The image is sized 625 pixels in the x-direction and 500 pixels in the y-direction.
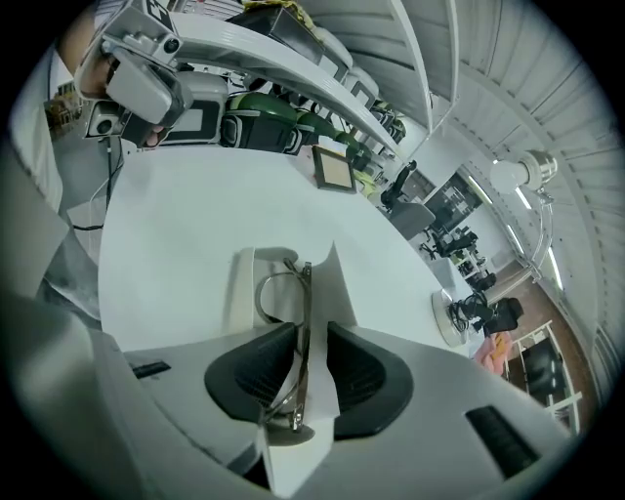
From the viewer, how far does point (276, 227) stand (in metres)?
0.203

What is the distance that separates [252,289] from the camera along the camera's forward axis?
4.69 inches

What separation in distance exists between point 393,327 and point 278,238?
0.210 meters

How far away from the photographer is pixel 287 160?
1.206 ft

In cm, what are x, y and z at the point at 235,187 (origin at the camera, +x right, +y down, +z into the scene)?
(-12.6, -10.0, 21.3)

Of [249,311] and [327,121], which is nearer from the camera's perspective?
[249,311]

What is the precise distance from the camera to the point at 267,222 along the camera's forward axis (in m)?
0.199

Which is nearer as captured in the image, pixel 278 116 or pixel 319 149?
pixel 319 149

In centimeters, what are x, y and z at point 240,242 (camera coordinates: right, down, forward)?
(-8.5, -0.8, 16.1)

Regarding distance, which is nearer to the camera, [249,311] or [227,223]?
[249,311]

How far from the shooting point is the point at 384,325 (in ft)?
0.604

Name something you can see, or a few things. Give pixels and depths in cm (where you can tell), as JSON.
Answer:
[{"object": "case", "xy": [243, 286], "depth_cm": 12.0}, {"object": "thin metal-framed glasses", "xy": [304, 324]}]

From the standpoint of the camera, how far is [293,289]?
0.153 m

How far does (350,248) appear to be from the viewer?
0.252 metres

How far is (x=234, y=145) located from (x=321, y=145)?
37.3cm

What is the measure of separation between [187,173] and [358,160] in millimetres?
1206

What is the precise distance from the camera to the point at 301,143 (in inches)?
24.48

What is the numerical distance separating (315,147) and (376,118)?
0.886 m
